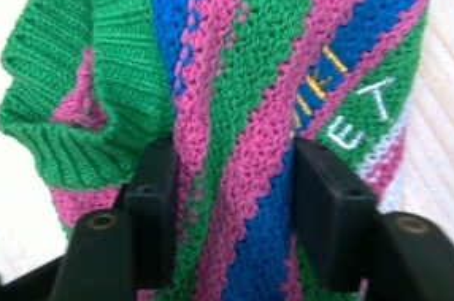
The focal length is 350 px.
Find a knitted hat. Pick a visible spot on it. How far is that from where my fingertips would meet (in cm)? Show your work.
Where the fingertips would meet: pixel (228, 165), depth ≈ 11.2 cm
Knitted hat: pixel (242, 48), depth ≈ 8.6 cm
Forward = object depth − fingertip depth = 8.6 − 11.2 = -2.6 cm
Right of the fingertips ≈ 0.1 cm
Down from the fingertips ≈ -3.1 cm
Distance = √(forward² + right² + down²) = √((-2.6)² + 0.1² + (-3.1)²) = 4.0 cm
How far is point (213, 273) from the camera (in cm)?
8.8
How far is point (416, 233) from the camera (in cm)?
6.3
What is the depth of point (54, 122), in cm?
9.5
